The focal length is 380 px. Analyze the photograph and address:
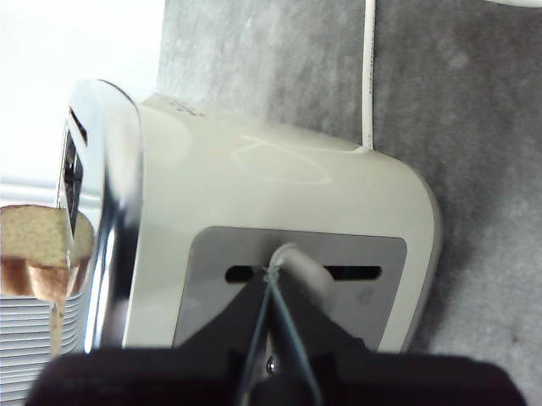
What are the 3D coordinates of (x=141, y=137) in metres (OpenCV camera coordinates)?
(-0.045, -0.021, 0.125)

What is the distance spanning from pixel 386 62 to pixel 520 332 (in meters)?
0.179

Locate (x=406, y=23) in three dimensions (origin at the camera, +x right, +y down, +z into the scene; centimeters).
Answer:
(8.2, -11.5, 24.7)

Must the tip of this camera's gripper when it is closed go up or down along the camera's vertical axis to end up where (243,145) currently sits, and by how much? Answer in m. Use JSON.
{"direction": "up", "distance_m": 0.048}

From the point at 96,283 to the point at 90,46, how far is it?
3.270ft

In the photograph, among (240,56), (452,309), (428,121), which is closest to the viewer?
(452,309)

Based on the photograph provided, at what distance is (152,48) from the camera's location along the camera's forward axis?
98.5 centimetres

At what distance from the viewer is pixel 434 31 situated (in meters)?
0.228

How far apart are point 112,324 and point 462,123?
193 mm

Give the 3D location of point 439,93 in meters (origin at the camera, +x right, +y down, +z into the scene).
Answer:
(0.093, -0.063, 0.222)

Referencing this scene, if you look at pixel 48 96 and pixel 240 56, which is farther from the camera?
pixel 48 96

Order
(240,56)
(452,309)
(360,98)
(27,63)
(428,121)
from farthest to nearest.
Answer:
(27,63) → (240,56) → (360,98) → (428,121) → (452,309)

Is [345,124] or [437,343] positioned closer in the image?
[437,343]

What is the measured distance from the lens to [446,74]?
219mm

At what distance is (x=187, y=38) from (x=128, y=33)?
0.403 m

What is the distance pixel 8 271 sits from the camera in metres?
0.182

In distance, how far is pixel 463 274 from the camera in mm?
200

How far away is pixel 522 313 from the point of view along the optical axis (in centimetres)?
17.5

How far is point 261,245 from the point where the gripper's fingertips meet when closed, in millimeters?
13

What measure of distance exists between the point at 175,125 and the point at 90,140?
36mm

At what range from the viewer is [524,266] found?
176 millimetres

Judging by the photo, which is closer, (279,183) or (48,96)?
(279,183)

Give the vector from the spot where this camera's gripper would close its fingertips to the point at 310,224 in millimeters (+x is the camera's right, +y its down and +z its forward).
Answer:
(13, -17, 18)

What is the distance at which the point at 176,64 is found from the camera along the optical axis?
70.0cm

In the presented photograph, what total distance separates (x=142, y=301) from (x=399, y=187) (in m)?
0.129

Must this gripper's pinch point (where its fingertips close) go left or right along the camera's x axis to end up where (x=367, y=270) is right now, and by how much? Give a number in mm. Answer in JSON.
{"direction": "right", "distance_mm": 42}

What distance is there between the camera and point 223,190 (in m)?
0.133
